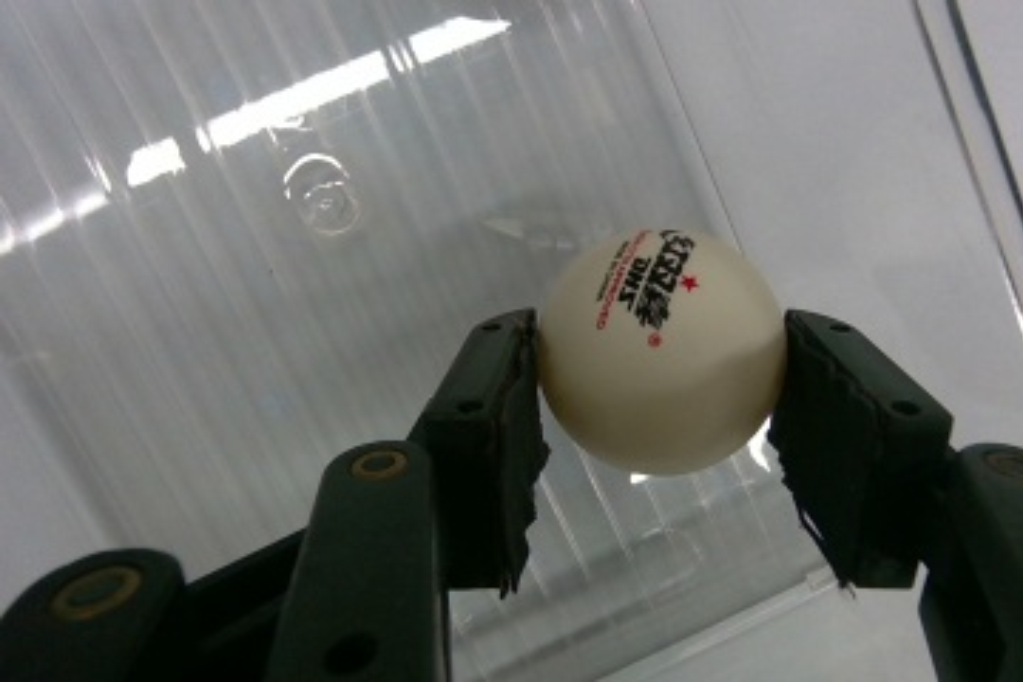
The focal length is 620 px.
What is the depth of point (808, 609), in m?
0.150
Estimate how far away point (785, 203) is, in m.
0.136
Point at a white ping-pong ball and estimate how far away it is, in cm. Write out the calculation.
Position in the image: (660, 350)
Edge pixels: (541, 350), (785, 350)
Apparent span = 785 − 541 = 244 px
Actual span ≈ 3.8 cm
Depth = focal length × actual span ÷ apparent span = 620 × 3.8 ÷ 244 = 9.7 cm
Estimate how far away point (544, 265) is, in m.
0.133
